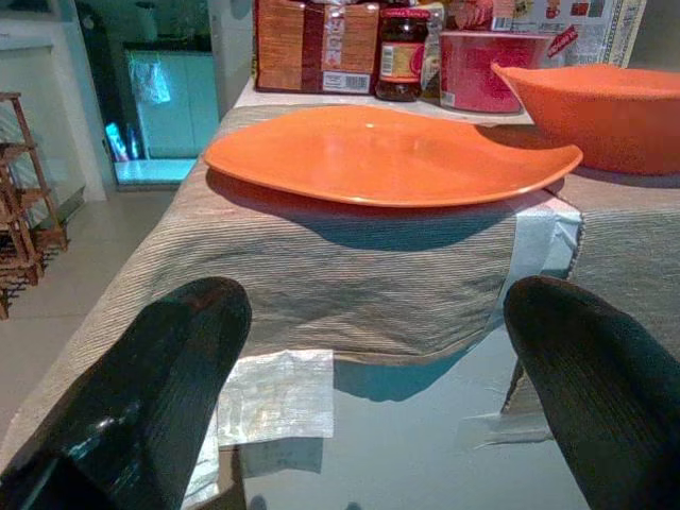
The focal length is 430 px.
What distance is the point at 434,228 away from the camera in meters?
0.222

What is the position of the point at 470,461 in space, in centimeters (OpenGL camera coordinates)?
(10.6, -17.6, -36.7)

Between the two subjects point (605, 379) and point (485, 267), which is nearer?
point (605, 379)

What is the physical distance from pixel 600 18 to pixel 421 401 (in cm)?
49.3

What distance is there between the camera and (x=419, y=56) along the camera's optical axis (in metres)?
0.542

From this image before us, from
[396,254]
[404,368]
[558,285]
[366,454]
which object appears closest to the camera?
[558,285]

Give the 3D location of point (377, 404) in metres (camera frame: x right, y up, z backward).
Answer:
(0.024, -0.110, -0.318)

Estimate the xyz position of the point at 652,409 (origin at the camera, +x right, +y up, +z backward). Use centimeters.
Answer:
(4.2, -2.1, -5.9)

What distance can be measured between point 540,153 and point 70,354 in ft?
0.960

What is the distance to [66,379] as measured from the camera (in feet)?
0.630

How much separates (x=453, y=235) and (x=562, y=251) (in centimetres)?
6.9

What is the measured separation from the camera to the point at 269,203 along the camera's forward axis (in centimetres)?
22.2

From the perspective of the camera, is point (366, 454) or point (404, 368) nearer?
point (404, 368)

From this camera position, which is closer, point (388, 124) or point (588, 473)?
point (588, 473)

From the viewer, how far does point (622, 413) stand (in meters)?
0.064

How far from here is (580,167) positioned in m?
0.305

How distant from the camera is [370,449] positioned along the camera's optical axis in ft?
1.129

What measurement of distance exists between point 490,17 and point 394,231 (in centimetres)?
40.2

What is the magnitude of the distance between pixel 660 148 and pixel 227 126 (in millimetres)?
324

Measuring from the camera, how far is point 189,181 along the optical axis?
246mm

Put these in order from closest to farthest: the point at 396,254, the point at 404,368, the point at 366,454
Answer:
the point at 396,254 < the point at 404,368 < the point at 366,454

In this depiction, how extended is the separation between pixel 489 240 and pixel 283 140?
16.8cm

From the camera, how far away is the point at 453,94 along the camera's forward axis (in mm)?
509
